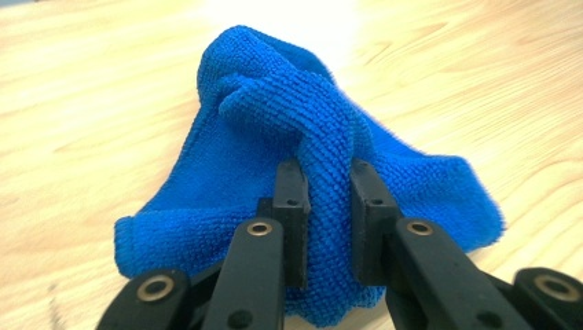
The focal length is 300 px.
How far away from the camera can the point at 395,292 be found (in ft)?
0.23

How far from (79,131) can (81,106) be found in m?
0.02

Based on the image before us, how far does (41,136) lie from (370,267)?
205 mm

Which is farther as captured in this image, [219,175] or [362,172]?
[219,175]

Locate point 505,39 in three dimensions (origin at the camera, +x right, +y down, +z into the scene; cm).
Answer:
(19.5, -11.5, 27.0)

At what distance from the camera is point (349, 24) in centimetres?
26.9

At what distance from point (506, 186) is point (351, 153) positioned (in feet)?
0.45

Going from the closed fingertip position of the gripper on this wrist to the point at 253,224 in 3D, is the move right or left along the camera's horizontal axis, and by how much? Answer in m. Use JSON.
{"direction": "left", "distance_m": 0.019}

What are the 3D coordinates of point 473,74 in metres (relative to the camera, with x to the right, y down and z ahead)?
(0.146, -0.072, 0.238)

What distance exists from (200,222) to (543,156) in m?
0.22

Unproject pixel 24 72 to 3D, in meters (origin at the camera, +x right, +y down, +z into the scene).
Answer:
(-0.190, -0.066, 0.210)

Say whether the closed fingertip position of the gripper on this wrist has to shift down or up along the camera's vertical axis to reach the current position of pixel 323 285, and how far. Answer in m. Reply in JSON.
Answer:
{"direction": "down", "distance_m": 0.028}

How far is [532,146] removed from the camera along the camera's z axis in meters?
0.20

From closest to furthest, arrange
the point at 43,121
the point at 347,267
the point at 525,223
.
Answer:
1. the point at 347,267
2. the point at 525,223
3. the point at 43,121

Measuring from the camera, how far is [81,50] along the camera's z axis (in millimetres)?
227

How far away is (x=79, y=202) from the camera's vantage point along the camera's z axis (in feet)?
0.52

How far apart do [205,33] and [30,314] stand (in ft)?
0.71

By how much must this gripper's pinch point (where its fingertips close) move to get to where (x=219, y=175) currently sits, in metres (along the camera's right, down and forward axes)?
(-0.042, -0.003, 0.019)

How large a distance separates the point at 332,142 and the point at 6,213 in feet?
0.56

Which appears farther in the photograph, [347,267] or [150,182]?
[150,182]

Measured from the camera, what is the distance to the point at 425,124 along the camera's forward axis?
0.20 meters

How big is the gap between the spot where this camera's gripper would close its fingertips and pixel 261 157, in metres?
0.03

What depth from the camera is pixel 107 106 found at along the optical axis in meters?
0.20

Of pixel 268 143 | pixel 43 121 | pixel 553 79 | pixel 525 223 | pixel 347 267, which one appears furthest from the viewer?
pixel 553 79

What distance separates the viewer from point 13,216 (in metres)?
0.15

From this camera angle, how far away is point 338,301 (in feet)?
0.30

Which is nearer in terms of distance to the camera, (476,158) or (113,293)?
(113,293)
